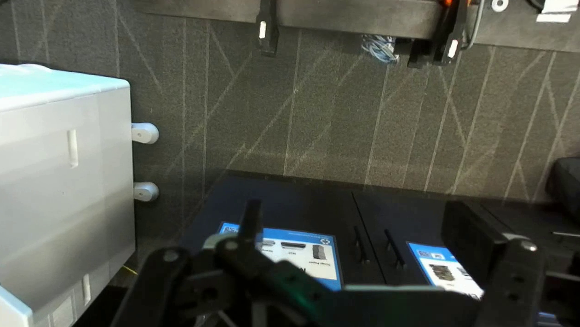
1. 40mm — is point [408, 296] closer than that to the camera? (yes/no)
No
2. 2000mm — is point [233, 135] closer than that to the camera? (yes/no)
Yes
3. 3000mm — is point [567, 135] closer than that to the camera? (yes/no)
Yes
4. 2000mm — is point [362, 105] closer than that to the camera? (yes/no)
Yes
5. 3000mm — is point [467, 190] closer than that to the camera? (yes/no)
Yes
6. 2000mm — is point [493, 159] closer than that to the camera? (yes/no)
Yes
